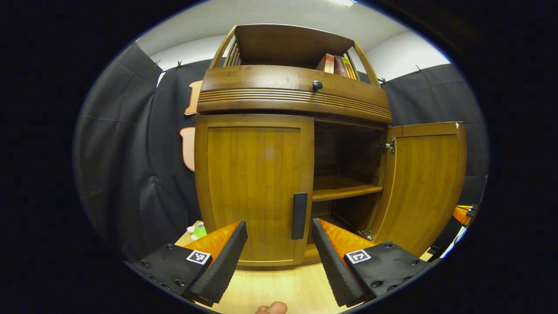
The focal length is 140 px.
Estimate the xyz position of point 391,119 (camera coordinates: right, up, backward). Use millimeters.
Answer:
(360, 142, -322)

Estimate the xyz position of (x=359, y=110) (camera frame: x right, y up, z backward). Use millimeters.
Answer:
(219, 146, -310)

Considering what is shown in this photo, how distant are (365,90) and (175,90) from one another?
3.817 feet

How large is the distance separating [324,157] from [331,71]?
481 mm

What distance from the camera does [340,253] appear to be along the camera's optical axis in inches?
2.94

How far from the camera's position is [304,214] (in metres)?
0.304

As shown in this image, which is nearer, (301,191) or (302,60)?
(301,191)

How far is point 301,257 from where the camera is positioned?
0.340 m

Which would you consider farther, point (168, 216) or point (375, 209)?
point (168, 216)

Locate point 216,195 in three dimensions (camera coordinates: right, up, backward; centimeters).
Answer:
(-14.5, -9.7, -29.4)

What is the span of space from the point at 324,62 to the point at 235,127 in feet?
1.845

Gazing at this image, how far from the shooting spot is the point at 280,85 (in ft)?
0.946

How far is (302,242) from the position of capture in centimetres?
33.4

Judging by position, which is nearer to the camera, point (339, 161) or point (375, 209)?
point (375, 209)

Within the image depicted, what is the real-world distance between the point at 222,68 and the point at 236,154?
0.888 ft

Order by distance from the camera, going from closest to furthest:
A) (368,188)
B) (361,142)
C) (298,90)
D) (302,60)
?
1. (298,90)
2. (368,188)
3. (361,142)
4. (302,60)

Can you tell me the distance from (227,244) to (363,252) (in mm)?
108

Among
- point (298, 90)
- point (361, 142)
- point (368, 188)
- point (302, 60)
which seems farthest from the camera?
point (302, 60)

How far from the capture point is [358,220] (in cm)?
47.4

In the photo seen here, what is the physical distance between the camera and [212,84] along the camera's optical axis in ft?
0.886

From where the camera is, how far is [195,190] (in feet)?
2.599

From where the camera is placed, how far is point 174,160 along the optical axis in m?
0.754

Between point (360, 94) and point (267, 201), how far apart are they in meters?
0.417
